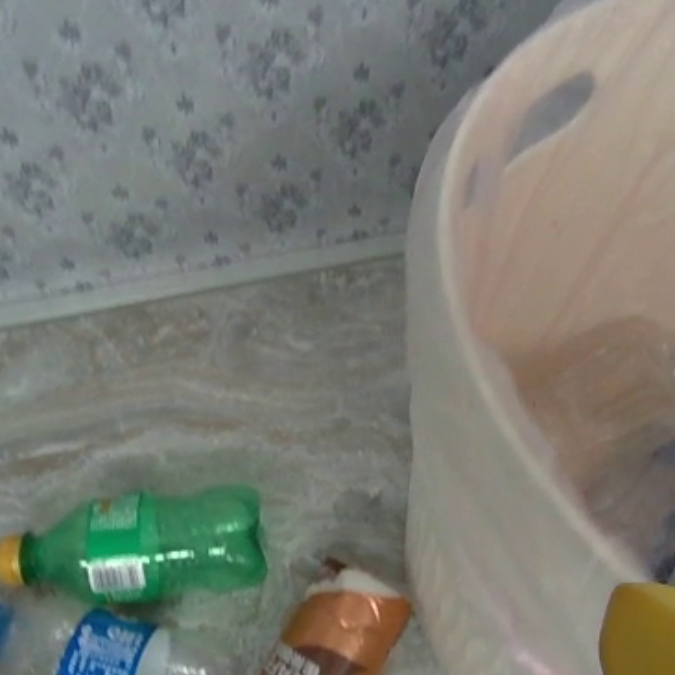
Q: Quick one: is the bin at <633, 168> leftward of the tool tip? Answer yes or no.
A: No
Q: Question for the scene: gripper goes 44 centimetres ahead in its facing direction — is the bin at <633, 168> still beyond it? Answer yes or no.
A: No
Q: Is moving up or moving down in the wrist cam view what aims the gripper at the bin at <633, 168>?
A: up
